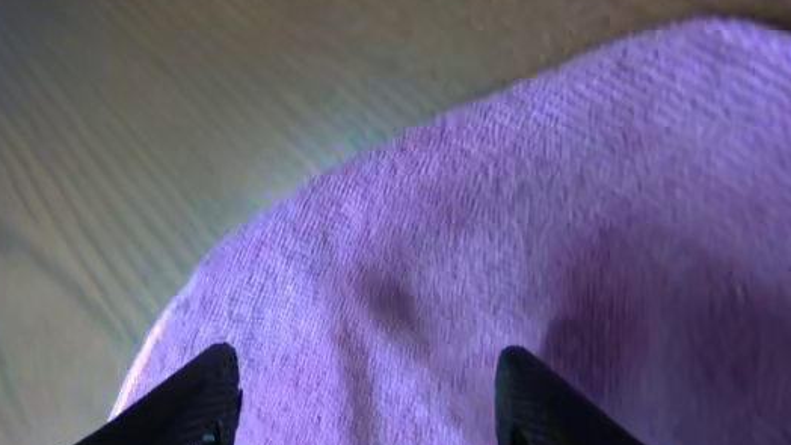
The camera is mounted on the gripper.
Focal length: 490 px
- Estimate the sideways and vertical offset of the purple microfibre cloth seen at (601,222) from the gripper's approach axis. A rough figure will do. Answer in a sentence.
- To line the gripper up with the purple microfibre cloth seen at (601,222) in its own frame, it should move 47 mm right and 28 mm up.
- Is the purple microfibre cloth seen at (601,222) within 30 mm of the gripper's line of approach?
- No
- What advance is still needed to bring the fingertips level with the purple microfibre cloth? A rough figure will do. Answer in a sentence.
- Projected onto the approach axis, the distance from the fingertips to the purple microfibre cloth comes to 14 mm.
